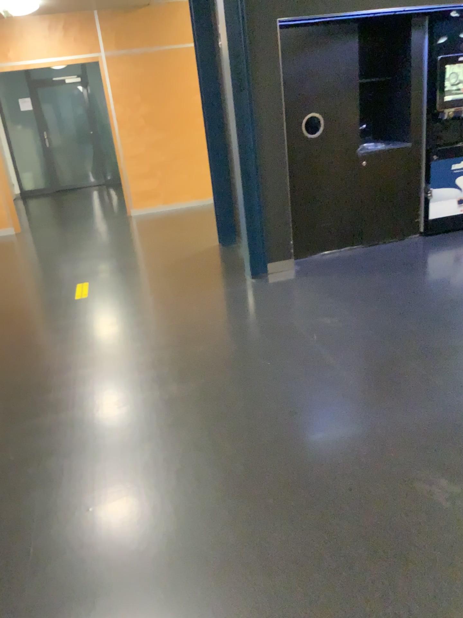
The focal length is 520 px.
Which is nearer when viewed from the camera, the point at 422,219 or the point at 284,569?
the point at 284,569

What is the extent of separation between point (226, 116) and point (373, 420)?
2584 mm

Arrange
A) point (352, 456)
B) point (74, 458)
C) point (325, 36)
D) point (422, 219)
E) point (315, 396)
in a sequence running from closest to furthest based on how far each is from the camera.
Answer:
point (352, 456), point (74, 458), point (315, 396), point (325, 36), point (422, 219)

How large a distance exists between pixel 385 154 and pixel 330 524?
11.6 ft

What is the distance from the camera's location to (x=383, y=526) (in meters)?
1.76

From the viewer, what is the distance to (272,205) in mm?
4156

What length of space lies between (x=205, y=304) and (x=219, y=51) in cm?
184

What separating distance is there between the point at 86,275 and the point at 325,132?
2.47 metres

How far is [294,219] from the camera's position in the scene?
175 inches

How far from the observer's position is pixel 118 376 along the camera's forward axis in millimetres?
2961

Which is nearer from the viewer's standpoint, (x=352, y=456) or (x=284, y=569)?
(x=284, y=569)

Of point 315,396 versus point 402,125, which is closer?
point 315,396

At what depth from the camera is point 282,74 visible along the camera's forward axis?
393cm

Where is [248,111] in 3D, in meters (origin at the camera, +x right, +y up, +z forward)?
(0.14, 1.44, 3.91)

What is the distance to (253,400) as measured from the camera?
2584mm

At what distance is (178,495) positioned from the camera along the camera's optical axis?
6.63 ft

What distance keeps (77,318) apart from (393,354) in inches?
90.0

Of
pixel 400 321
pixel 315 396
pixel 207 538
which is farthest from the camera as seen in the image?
pixel 400 321

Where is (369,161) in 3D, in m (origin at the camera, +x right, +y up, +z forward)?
(1.20, 1.22, 4.48)

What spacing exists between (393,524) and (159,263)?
11.6 ft

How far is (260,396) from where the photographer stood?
103 inches

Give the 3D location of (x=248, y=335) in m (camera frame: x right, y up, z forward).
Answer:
(0.11, -0.21, 3.27)

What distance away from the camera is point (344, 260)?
14.5 feet
